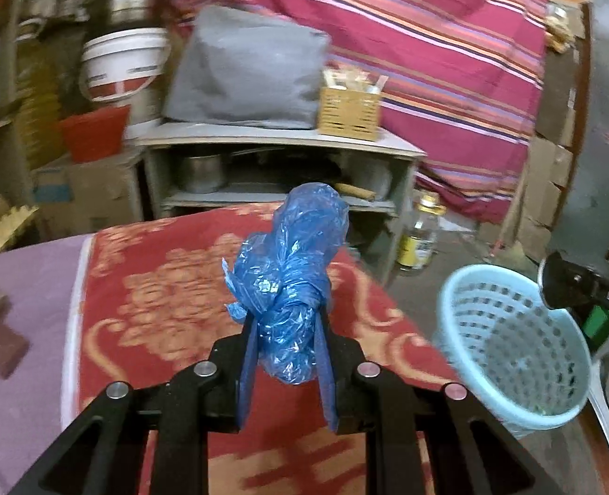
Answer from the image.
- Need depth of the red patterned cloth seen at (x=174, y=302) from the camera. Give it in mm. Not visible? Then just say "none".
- That's 280 millimeters.
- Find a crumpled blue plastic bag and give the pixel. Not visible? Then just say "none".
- (x=293, y=269)
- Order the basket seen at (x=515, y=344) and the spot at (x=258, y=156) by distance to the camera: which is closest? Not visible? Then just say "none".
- It looks like the basket seen at (x=515, y=344) is nearer.
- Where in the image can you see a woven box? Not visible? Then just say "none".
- (x=348, y=109)
